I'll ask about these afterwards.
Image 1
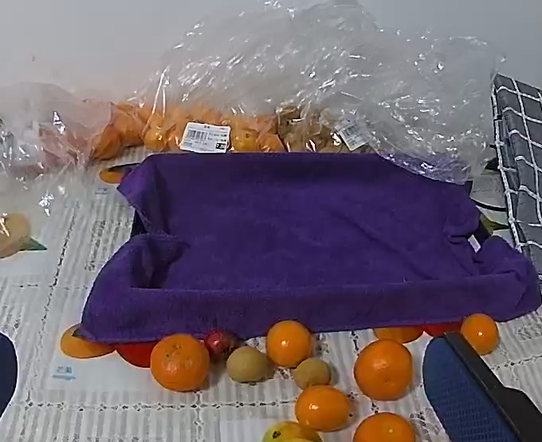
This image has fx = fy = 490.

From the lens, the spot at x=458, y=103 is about 538 mm away.
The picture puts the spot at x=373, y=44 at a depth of 565 mm.
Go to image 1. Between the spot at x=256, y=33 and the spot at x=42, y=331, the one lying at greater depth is the spot at x=256, y=33.
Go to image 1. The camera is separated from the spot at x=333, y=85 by 587 mm.
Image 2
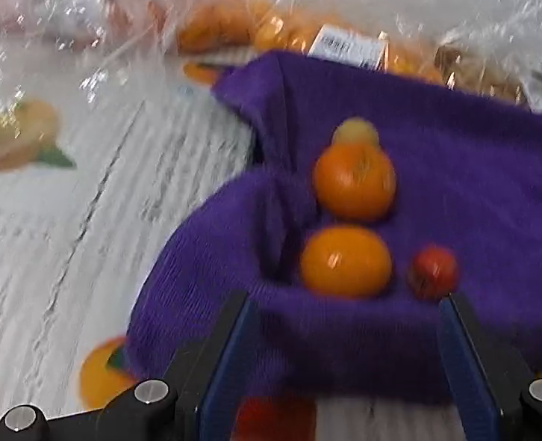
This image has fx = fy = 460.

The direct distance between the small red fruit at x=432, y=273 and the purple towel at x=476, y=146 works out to 172 mm.
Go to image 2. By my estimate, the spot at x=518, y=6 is 350 mm from the camera.
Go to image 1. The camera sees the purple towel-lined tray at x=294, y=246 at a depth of 460 mm.
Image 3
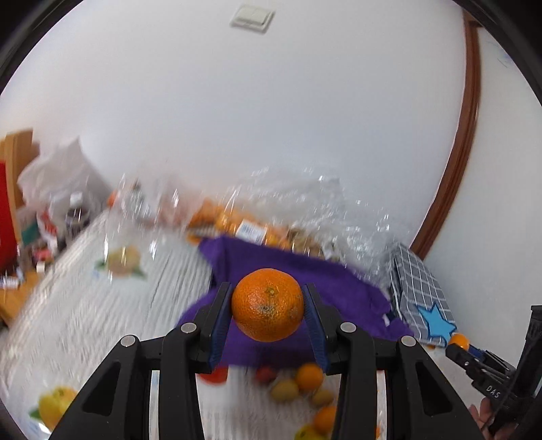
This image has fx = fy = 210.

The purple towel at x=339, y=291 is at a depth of 388 mm.
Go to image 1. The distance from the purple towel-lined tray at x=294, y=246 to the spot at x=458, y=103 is 267 mm.
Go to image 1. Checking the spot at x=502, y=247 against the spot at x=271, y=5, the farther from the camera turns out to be the spot at x=271, y=5.
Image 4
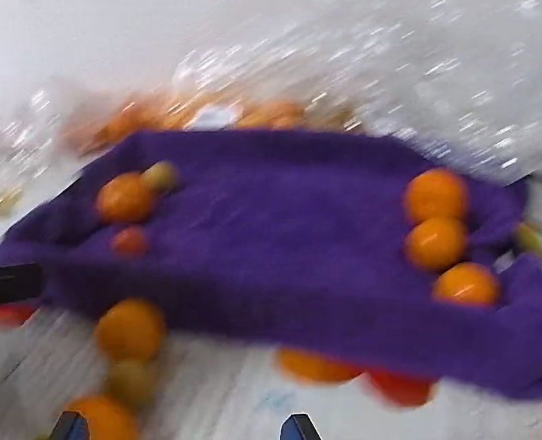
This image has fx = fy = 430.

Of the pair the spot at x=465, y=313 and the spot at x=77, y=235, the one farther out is the spot at x=77, y=235.
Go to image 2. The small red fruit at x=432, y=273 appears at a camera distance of 184 mm.
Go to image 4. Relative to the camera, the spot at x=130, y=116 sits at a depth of 501 mm.
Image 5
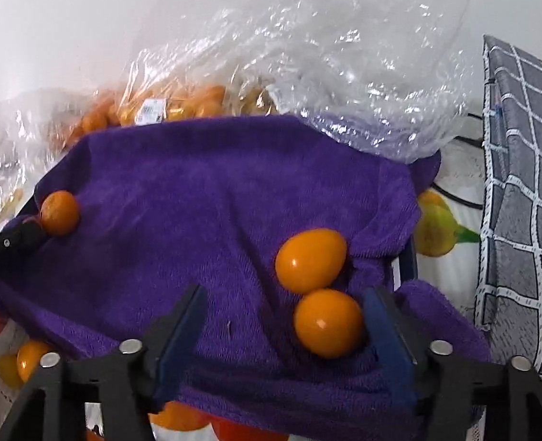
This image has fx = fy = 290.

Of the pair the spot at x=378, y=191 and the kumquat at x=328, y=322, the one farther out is the spot at x=378, y=191.
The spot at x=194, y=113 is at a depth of 310 mm.
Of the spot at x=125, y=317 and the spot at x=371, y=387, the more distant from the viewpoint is the spot at x=125, y=317.
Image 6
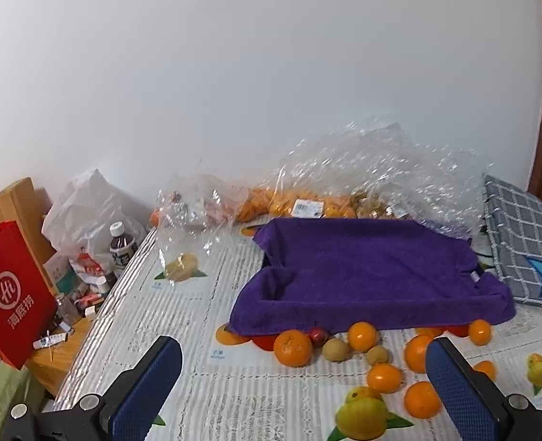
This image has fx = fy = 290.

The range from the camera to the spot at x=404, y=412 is 222 mm.
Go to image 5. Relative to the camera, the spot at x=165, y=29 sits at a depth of 310 mm.
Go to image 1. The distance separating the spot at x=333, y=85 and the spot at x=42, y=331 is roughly 431 mm.
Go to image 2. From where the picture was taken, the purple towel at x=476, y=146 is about 313 mm away.
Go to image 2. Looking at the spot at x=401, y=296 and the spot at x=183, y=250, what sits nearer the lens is the spot at x=183, y=250.
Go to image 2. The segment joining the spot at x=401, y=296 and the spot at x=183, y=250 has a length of 97 mm.
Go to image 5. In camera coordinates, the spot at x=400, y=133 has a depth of 187 mm.
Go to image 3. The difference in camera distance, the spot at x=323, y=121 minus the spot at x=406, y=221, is -180 mm.
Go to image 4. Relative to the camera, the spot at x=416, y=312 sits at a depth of 183 mm.
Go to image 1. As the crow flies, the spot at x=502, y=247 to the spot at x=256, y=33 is 389 mm.
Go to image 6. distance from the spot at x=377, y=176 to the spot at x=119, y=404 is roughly 577 mm
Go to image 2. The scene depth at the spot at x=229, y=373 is 95 mm.
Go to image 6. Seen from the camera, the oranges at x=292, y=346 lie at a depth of 284 mm.
